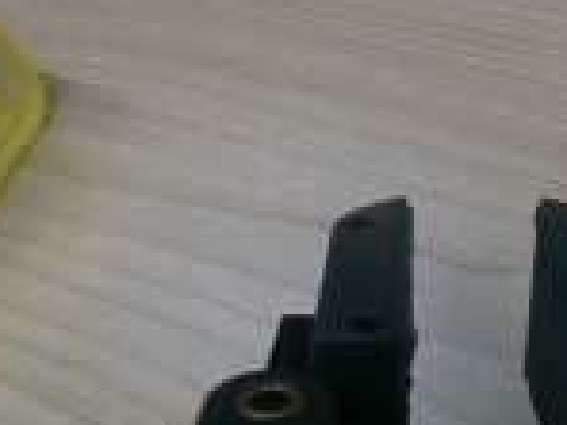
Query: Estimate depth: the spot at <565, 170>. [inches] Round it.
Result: 6
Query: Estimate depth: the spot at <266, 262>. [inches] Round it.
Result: 6
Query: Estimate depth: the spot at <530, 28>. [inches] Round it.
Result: 7
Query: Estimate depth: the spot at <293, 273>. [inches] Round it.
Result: 6
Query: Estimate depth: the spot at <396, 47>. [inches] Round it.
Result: 7
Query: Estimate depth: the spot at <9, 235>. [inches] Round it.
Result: 7
